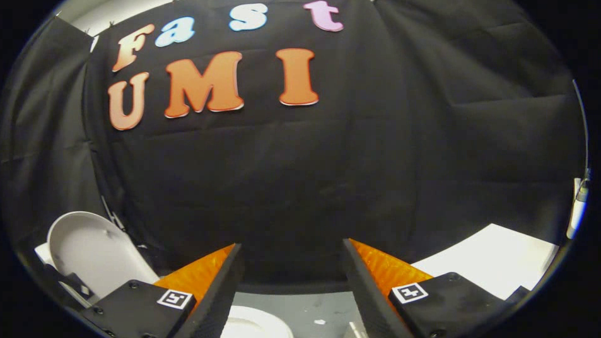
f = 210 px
Query: Work out how far the black cloth wall at pixel (285, 180) is from the camera's viewpoint. Report lengths in inches. Answer in JSON.
Result: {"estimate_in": 37.1}
Query: How far is it from the black cloth wall at pixel (285, 180) over to the grey floor at pixel (323, 313) in inches? Answer in JSON.
Result: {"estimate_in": 32.7}
Query: Using depth, how far is the surface at (241, 55) from the surface at (218, 154) in inches? Answer in JSON.
Result: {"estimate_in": 22.4}
Query: Guess how far the grey floor at pixel (323, 313) is from the lens. Report lengths in inches. Answer in JSON.
Result: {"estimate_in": 32.0}
